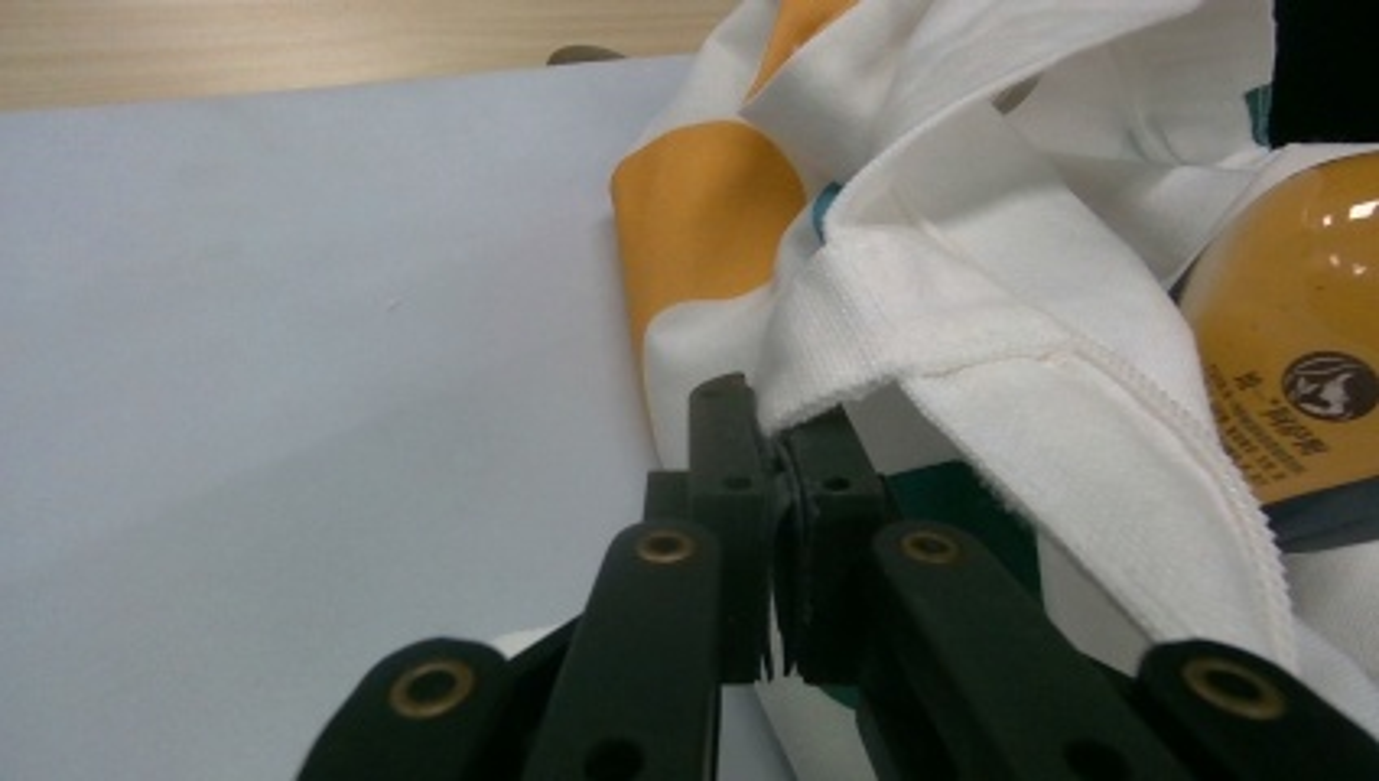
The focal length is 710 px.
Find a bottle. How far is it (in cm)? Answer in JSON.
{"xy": [1299, 327], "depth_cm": 10.2}
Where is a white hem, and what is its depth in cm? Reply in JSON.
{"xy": [912, 349], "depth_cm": 8.9}
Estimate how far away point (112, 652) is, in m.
0.134
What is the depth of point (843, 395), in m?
0.092
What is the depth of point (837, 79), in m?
0.132
